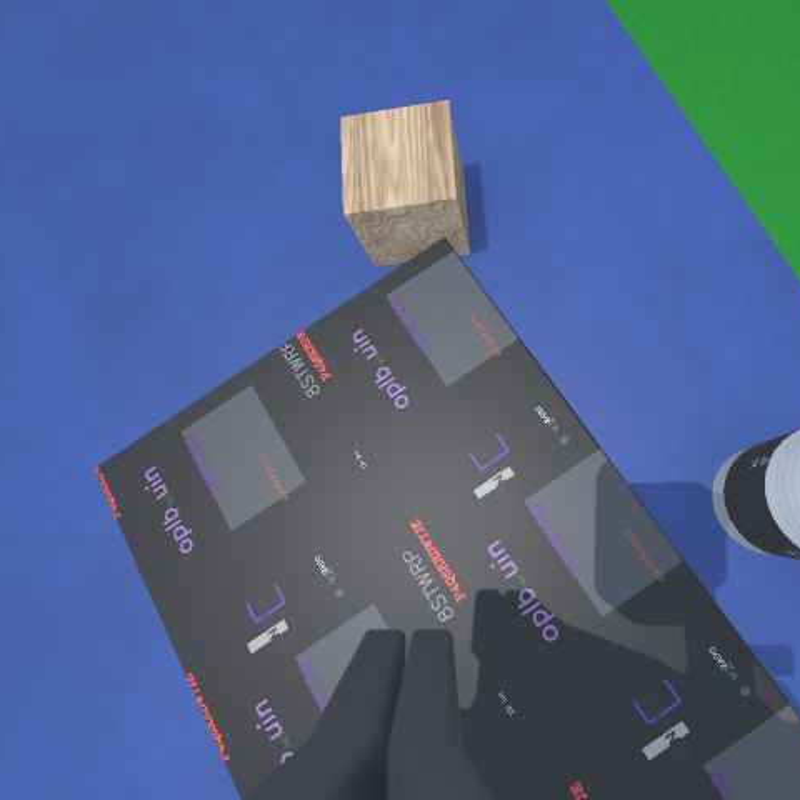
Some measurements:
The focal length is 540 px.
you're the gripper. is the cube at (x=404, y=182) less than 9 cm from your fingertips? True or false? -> false
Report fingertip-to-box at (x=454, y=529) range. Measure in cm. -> 6.1 cm
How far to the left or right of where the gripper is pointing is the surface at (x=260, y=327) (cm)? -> 9.8 cm left
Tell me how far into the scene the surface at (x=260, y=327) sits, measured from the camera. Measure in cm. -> 27.5 cm
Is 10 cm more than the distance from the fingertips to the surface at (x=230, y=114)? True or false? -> false
